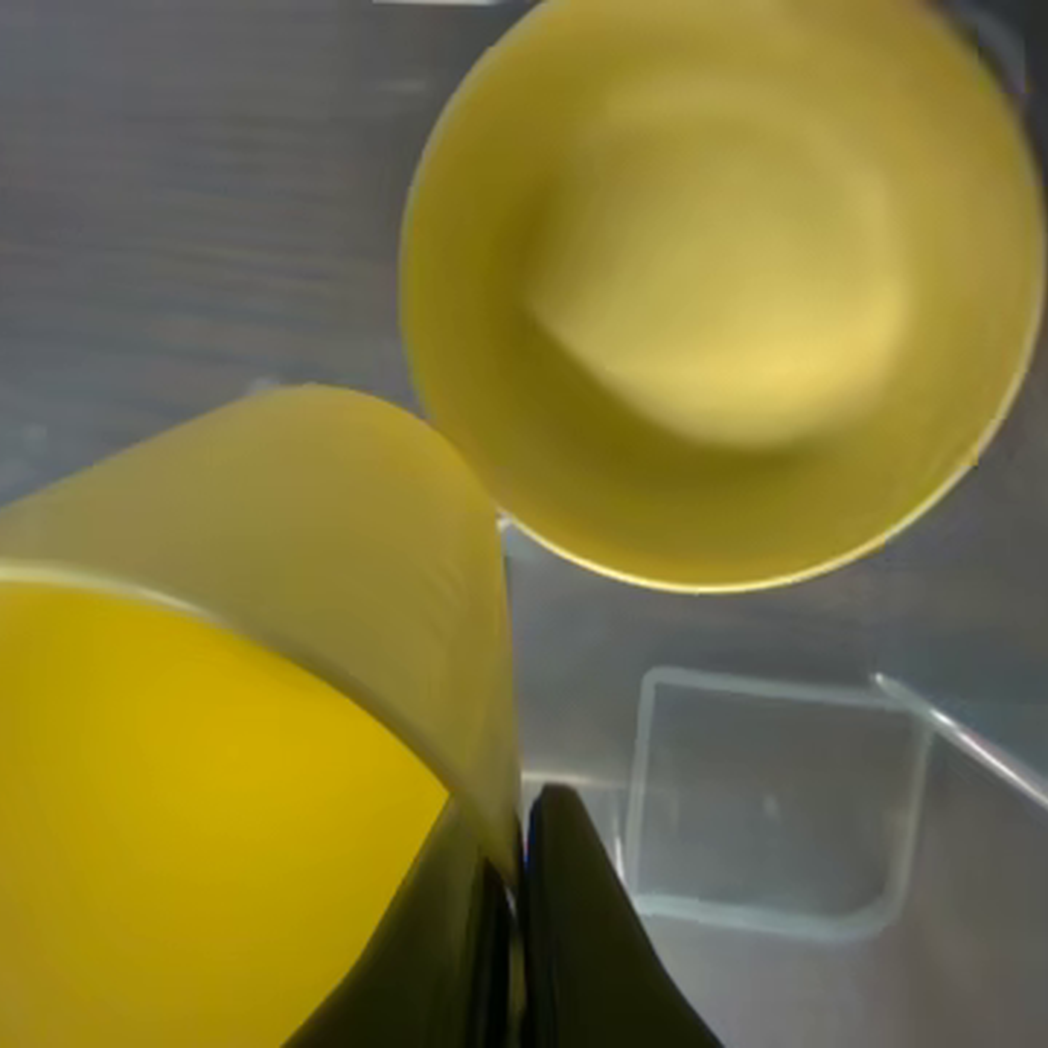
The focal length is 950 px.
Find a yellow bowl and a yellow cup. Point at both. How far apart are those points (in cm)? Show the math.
Yellow bowl: pixel (708, 467), depth ≈ 22.5 cm
Yellow cup: pixel (82, 761), depth ≈ 13.0 cm
Offset across the image ≈ 11.7 cm
Depth offset = 22.5 - 13.0 = 9.5 cm
Distance = √(offset across the image² + depth offset²) = √(11.7² + 9.5²) = 15.1 cm
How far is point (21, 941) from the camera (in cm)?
11.5
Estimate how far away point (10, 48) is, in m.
0.255
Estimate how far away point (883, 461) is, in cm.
19.7
